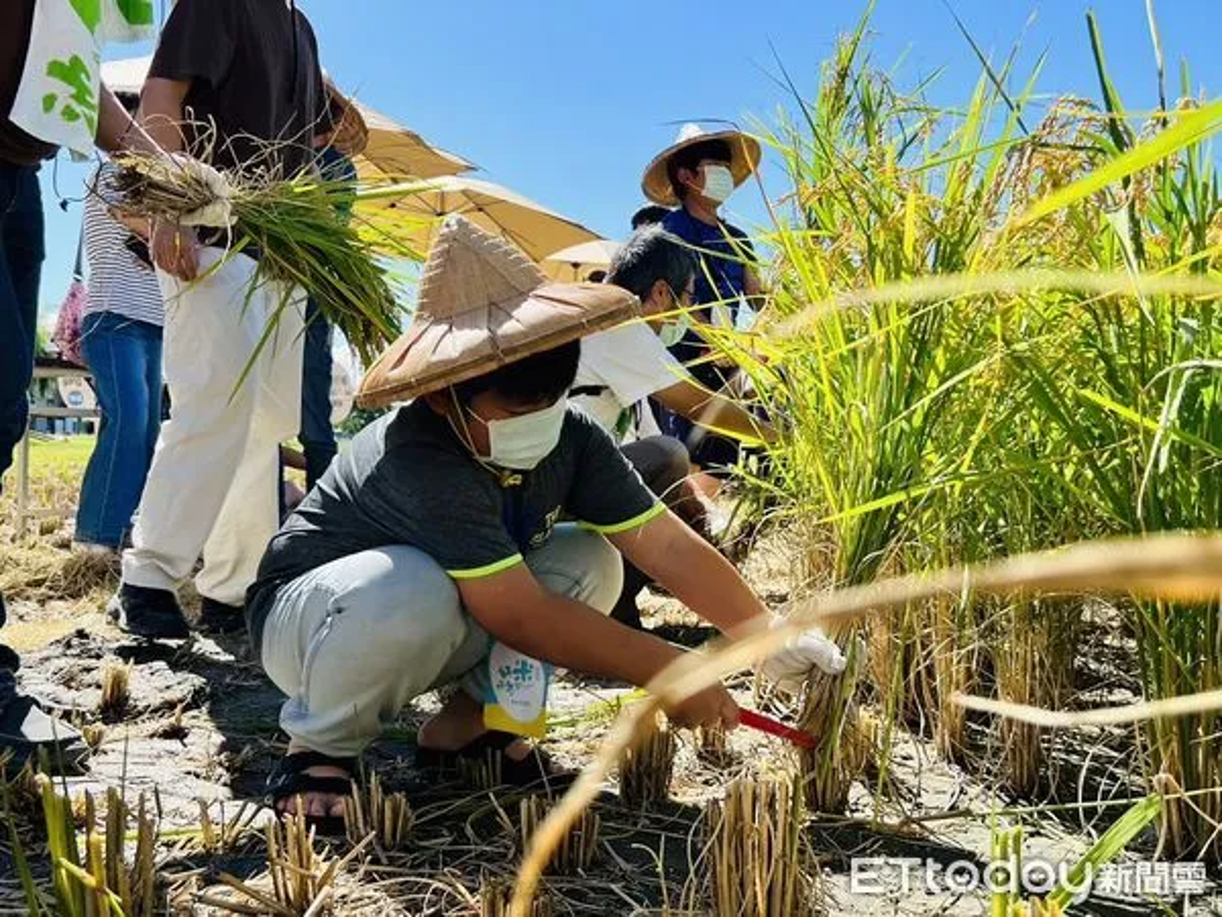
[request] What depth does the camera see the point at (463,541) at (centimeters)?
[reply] 220.7
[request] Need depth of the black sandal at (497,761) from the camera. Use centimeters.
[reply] 236.8
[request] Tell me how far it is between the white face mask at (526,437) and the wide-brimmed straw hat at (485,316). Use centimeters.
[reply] 17.1
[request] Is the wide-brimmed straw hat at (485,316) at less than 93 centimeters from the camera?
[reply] no
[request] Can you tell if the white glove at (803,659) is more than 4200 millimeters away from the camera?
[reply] no
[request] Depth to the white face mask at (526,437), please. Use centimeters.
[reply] 223.7
